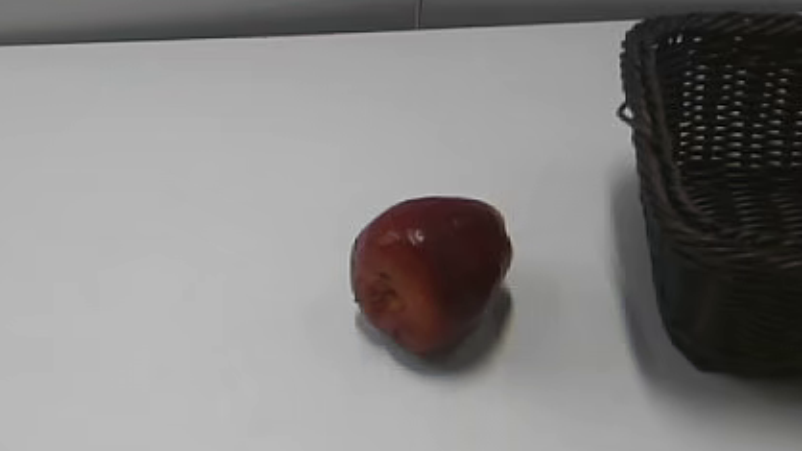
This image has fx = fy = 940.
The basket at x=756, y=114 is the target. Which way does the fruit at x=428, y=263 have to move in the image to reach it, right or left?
Right.

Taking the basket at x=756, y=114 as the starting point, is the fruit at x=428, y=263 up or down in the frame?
Down.

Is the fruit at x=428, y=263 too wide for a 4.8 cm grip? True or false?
True.

